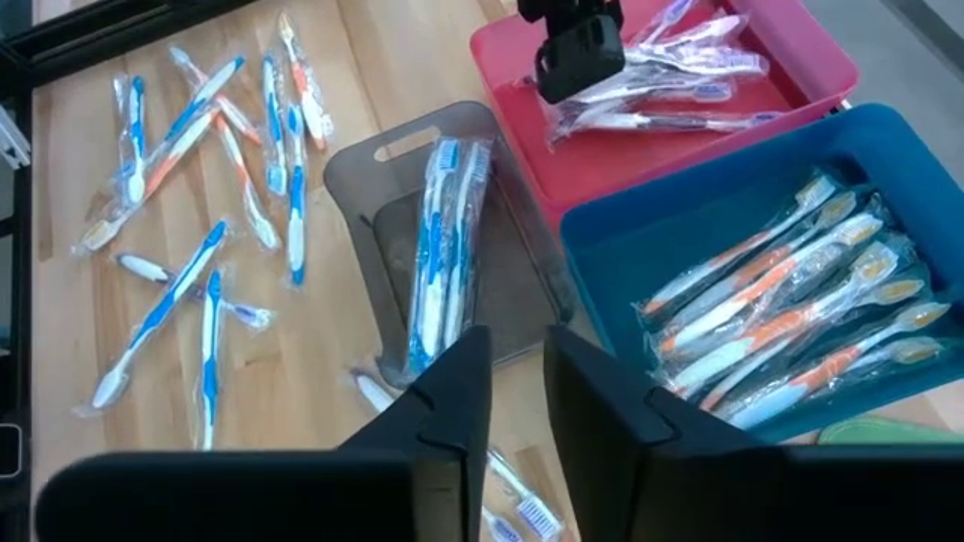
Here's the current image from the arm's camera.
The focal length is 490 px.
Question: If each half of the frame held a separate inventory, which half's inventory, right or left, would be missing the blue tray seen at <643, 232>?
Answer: left

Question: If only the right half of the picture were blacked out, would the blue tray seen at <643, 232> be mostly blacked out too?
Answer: yes

